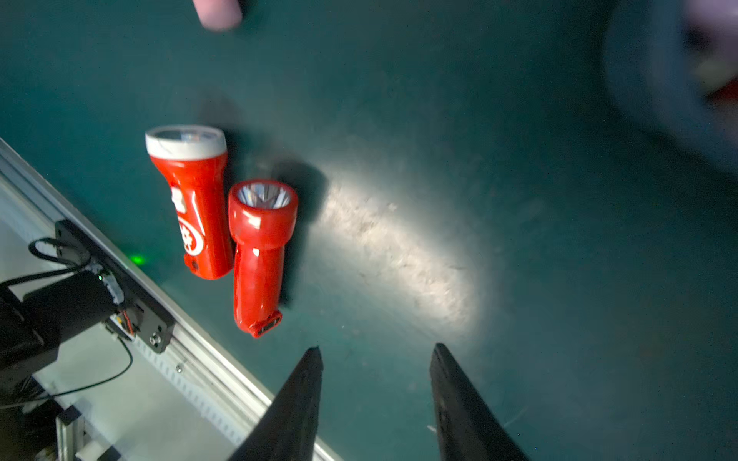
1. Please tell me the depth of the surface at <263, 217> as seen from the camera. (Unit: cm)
In camera coordinates, the surface at <263, 217> has a depth of 16.8 cm.
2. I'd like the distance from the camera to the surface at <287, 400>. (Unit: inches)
In camera coordinates, the surface at <287, 400> has a depth of 2.7 in.
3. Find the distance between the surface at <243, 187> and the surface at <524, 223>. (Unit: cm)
Straight-line distance, the surface at <243, 187> to the surface at <524, 223>: 18.1 cm.
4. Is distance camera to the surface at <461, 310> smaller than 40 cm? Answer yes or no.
yes
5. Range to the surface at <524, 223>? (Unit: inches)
The estimated depth of the surface at <524, 223> from the camera is 6.1 in.
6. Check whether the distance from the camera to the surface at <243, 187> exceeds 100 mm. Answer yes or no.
yes
